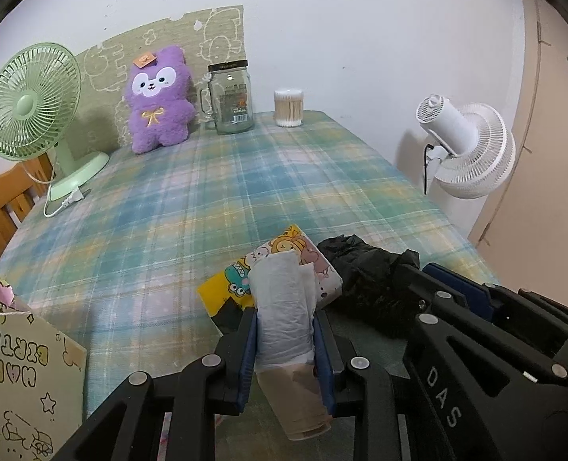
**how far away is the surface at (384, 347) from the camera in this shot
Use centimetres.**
13.2cm.

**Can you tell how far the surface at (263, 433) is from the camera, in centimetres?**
9.7cm.

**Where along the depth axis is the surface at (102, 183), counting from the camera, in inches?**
13.1in.

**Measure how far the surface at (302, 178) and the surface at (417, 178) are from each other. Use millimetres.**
658mm.

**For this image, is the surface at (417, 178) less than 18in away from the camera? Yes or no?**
No.

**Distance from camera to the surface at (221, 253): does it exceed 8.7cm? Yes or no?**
Yes.

